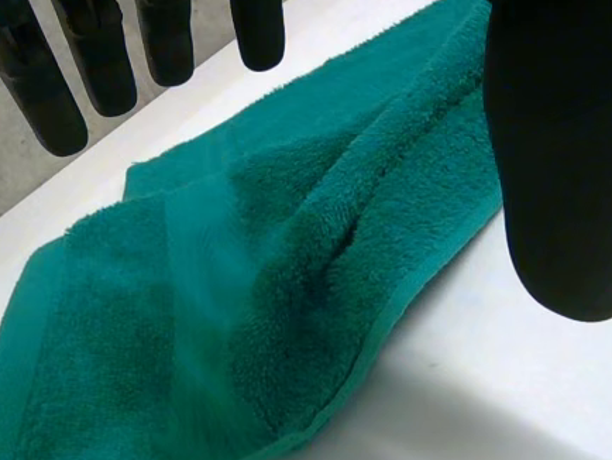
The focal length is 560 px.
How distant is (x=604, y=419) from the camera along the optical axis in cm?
21.6

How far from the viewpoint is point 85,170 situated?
1.954ft

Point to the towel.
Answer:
(240, 330)

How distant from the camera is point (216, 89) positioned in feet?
1.94

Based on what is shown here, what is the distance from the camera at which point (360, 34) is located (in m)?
0.48
